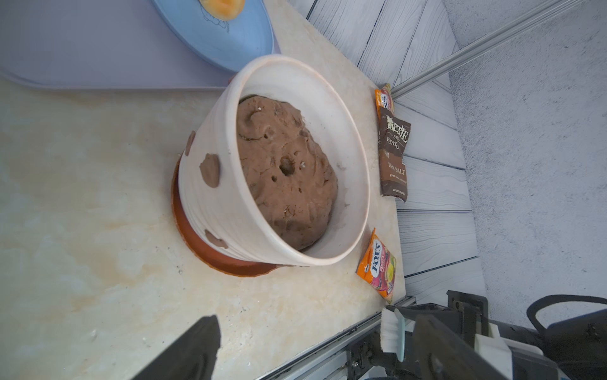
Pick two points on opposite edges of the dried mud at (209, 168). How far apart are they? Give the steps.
Real size ≈ 2.6 cm
Edges: (209, 153), (209, 186)
Size in pixels = 186 − 153 = 33 px
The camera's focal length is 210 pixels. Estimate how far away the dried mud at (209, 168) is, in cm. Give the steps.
Distance from the camera = focal length × real size / size in pixels = 210 × 2.6 / 33 = 16.5 cm
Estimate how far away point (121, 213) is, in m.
0.23
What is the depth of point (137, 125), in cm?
25.2
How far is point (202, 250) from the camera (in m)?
0.28
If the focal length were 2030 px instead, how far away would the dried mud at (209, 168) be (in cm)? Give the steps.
Distance from the camera = focal length × real size / size in pixels = 2030 × 2.6 / 33 = 159.9 cm
